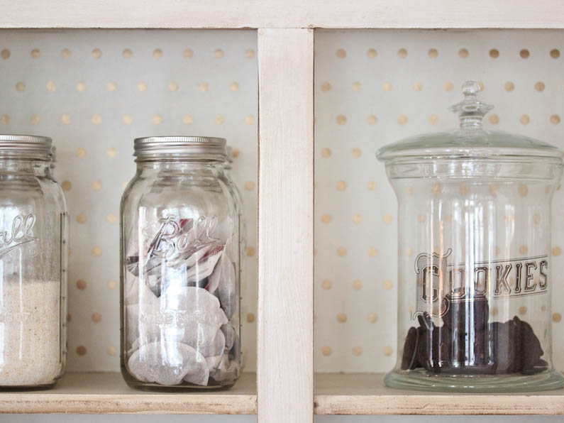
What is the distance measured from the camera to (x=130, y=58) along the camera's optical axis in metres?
0.94

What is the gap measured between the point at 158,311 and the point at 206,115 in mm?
293

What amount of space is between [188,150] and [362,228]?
0.27 m

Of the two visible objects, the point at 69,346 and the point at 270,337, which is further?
the point at 69,346

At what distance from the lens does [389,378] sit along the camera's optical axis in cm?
81

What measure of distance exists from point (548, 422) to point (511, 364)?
0.75ft

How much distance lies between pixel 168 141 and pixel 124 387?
27cm

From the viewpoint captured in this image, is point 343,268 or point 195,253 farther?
point 343,268

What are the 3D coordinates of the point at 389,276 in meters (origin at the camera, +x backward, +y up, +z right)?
(-0.93, -0.08, 0.14)

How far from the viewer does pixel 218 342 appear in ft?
2.48

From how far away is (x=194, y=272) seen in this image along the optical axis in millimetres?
752

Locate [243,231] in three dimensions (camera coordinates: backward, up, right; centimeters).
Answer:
(-84, -2, -4)

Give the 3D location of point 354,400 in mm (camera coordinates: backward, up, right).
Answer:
(-718, -187, 71)

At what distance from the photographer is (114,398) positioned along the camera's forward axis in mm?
717

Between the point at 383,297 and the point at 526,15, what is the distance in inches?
15.2

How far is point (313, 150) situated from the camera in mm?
713

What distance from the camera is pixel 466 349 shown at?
0.76 m

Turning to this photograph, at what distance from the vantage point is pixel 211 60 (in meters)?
0.94

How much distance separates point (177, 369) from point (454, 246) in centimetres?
32

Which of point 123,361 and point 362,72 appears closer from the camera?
point 123,361

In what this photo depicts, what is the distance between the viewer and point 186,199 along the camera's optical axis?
786mm
